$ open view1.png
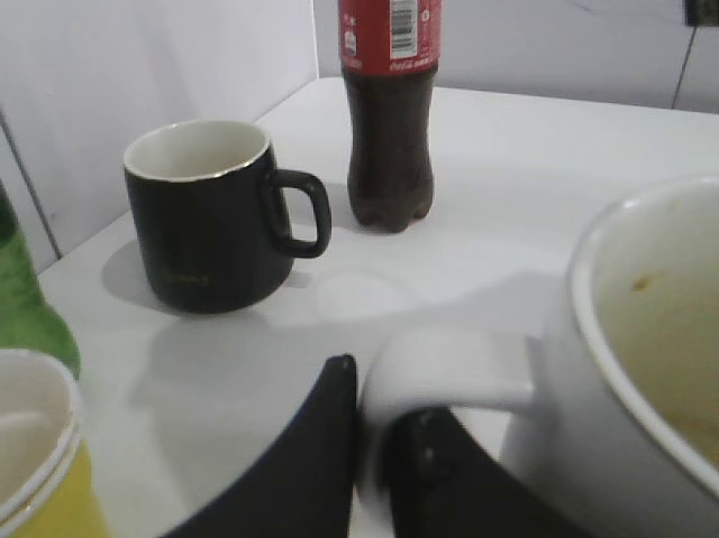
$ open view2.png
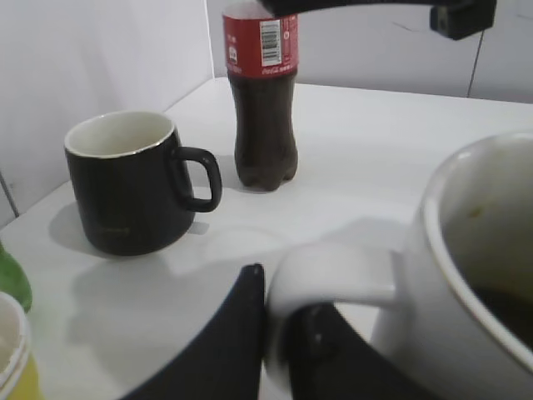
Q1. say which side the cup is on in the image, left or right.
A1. left

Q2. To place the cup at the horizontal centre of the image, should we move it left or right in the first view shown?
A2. left

